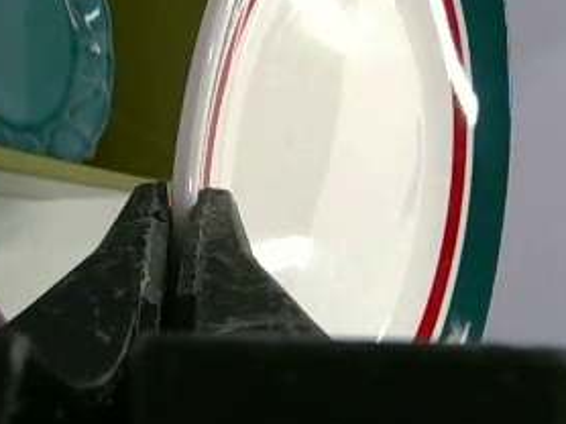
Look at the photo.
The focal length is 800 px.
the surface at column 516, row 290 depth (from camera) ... 897 mm
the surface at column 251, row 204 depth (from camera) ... 203 mm
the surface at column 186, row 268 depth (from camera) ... 101 mm
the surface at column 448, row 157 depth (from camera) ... 291 mm
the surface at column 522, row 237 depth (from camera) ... 895 mm
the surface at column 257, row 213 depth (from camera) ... 206 mm
